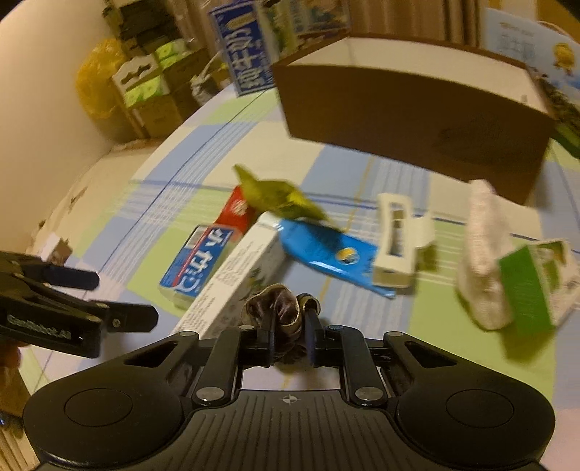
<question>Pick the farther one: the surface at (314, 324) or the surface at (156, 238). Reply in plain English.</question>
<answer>The surface at (156, 238) lies farther out.</answer>
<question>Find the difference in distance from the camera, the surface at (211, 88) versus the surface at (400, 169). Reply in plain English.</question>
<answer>Close to 74.7 centimetres.</answer>
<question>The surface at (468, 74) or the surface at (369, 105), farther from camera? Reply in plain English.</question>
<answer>The surface at (468, 74) is deeper.</answer>
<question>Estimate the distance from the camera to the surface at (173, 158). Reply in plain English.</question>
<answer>43.7 centimetres or so.</answer>
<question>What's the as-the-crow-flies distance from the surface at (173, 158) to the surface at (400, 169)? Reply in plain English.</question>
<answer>Estimated: 37.5 centimetres.</answer>
